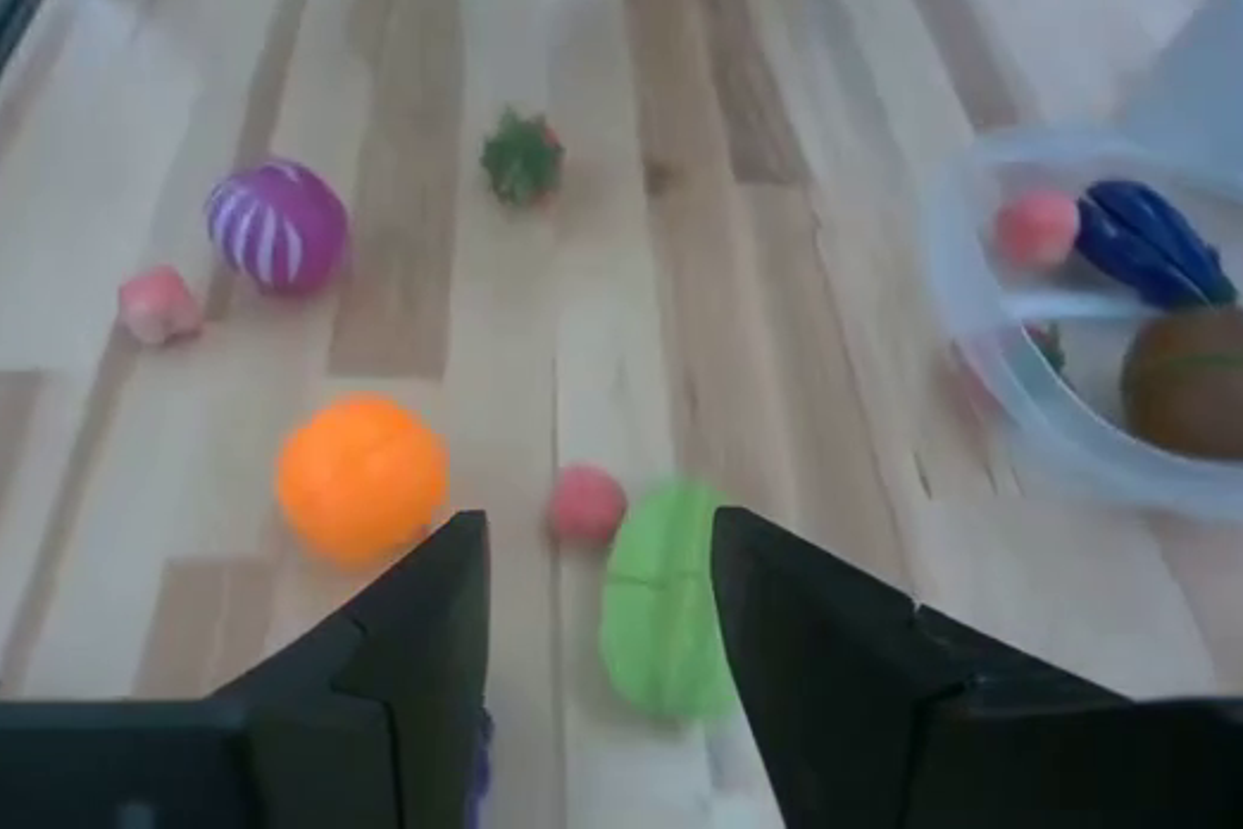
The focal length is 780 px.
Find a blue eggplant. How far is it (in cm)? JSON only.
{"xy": [1141, 244], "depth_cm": 31.8}
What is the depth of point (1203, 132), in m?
0.363
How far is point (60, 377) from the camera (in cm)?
29.2
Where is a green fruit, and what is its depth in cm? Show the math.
Position in the image: (660, 634)
Edges: (656, 492), (671, 718)
Size in pixels = √((671 − 656)² + (718 − 492)²) = 226 px
Actual size ≈ 6.7 cm
Distance = focal length × actual size / size in pixels = 780 × 6.7 / 226 = 23.1 cm
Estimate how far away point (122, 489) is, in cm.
27.0
